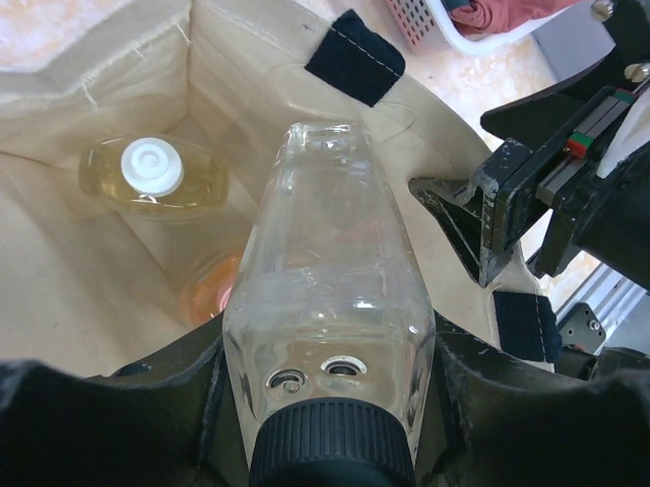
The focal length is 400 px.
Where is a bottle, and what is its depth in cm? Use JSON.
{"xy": [330, 327], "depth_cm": 8.2}
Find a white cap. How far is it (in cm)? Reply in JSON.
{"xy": [152, 164], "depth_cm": 20.2}
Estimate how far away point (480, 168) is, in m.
0.14
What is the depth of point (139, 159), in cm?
19.9
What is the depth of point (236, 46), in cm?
19.3
